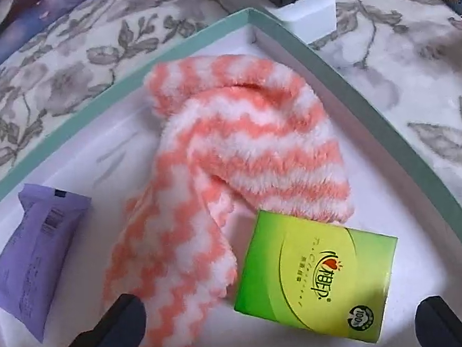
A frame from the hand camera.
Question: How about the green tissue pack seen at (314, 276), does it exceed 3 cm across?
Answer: yes

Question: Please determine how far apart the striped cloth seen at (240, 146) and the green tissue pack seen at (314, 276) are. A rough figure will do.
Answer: 6 cm

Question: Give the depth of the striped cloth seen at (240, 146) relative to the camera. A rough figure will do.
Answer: 14 cm

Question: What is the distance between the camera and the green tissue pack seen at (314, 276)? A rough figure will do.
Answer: 13 cm

